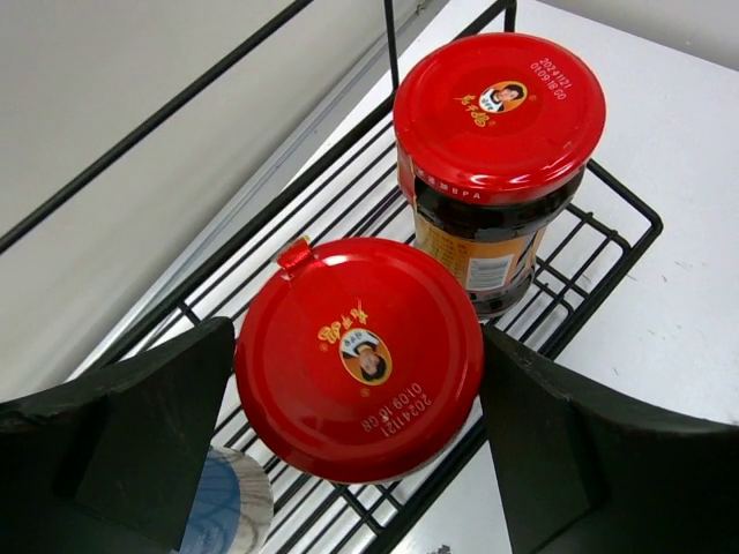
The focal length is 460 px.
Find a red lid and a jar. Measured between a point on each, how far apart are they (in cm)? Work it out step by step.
Red lid: pixel (360, 346), depth ≈ 12.4 cm
Jar: pixel (499, 114), depth ≈ 14.1 cm
Gap in the image plane ≈ 8.2 cm
Depth gap = 14.1 - 12.4 = 1.7 cm
Distance = sqrt(gap in the image plane^2 + depth gap^2) = sqrt(8.2^2 + 1.7^2) = 8.4 cm
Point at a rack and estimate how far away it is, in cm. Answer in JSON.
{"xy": [348, 195], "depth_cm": 46.1}
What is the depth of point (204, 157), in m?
0.43
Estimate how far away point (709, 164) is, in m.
0.42
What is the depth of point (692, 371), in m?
0.36
